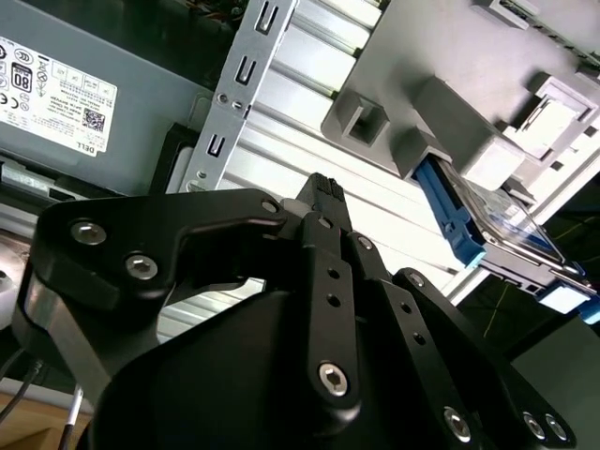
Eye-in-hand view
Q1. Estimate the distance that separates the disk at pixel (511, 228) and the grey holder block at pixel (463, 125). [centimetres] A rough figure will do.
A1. 8 centimetres

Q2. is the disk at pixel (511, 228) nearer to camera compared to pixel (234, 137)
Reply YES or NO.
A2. NO

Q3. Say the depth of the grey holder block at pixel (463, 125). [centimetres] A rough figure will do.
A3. 24 centimetres

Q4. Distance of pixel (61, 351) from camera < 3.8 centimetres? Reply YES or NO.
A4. NO

